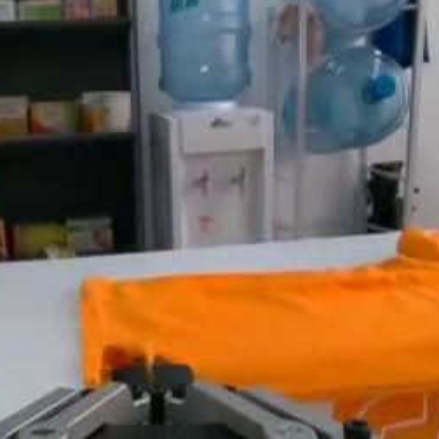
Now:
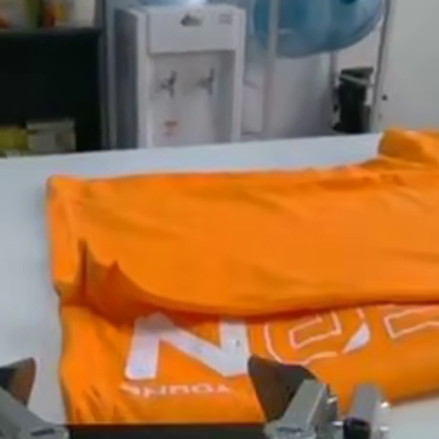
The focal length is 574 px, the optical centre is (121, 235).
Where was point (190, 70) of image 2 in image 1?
[222, 169]
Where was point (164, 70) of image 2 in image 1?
[196, 169]
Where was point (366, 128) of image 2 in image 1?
[399, 220]
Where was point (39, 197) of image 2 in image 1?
[73, 298]
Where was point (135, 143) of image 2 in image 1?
[169, 240]
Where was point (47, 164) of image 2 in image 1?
[83, 265]
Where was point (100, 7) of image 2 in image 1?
[135, 113]
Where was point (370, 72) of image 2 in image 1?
[400, 166]
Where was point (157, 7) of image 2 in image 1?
[189, 112]
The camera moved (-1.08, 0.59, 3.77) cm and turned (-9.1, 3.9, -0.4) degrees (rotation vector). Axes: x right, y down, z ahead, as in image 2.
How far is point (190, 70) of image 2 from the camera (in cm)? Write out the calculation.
Match in image 1: (222, 169)
Lens distortion: small
Without the rotation = (222, 169) rotated by (9.1, -3.9, 0.4) degrees = (185, 76)
Disparity in y = 76 - 70 = 6 px, too small to triangulate
Estimated depth ~ 152.6 cm
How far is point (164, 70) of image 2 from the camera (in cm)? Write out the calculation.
Match in image 1: (196, 169)
Lens distortion: small
Without the rotation = (196, 169) rotated by (9.1, -3.9, 0.4) degrees = (159, 75)
Disparity in x = 159 - 164 = -5 px, too small to triangulate
Estimated depth ~ 150.8 cm
